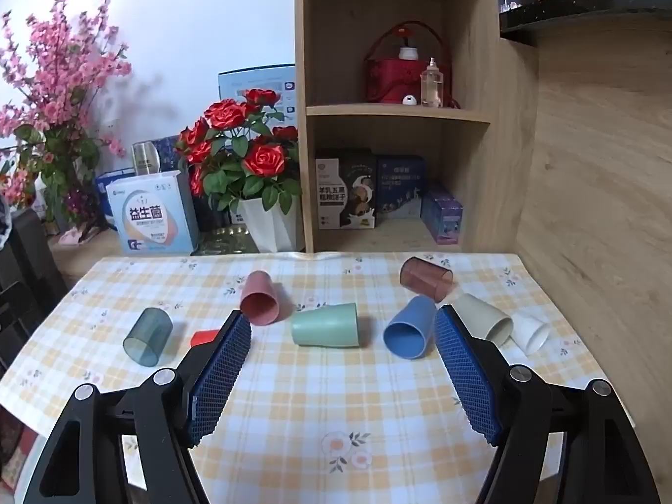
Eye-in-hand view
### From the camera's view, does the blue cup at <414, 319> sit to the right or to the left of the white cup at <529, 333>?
Left.

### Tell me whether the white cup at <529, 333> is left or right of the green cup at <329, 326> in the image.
Right.

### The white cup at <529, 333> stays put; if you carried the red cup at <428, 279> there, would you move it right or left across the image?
Right.

